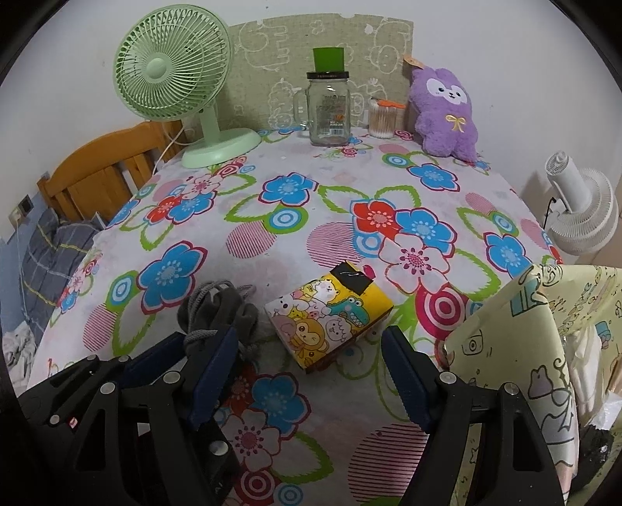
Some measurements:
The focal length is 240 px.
Where along the depth axis is point (236, 199), counting from the camera? Give it in inches. Digits only.
11.6

What depth would a depth sensor at the camera report for point (286, 168)? Give it in inches. Digits only.
13.4

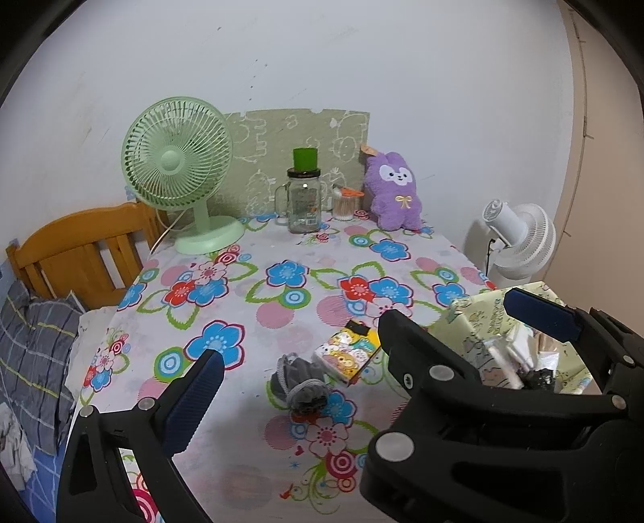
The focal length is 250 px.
Where along the depth axis is point (142, 134), counting from the camera? Give it in inches. Digits only.
10.8

What depth would a depth sensor at the camera report for point (269, 331)? Give it in inches. Digits only.
12.5

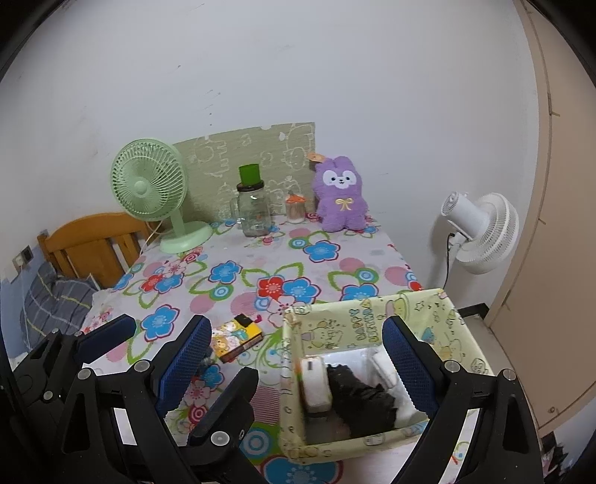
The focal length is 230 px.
Where along the depth axis is point (445, 150), counting from the camera? Give it in inches. Digits only.
23.9

What depth would a depth sensor at the camera report for point (371, 147)? Give it in inches. Digits only.
24.3

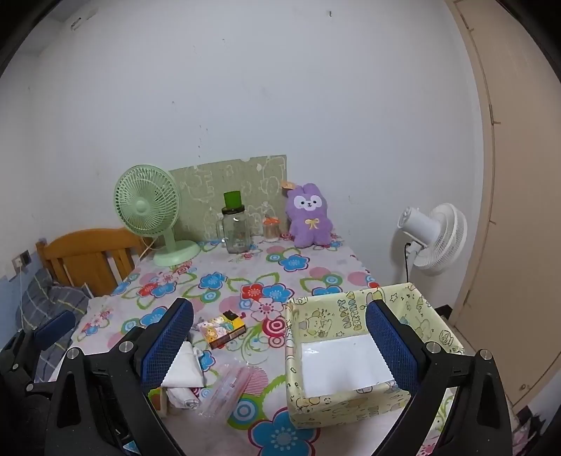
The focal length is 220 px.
Where along the depth axis is point (358, 93), counting from the camera? Give it in inches. Digits only.
24.5

What depth would a depth sensor at the camera report for point (353, 330)? Give it in inches. Digits only.
11.9

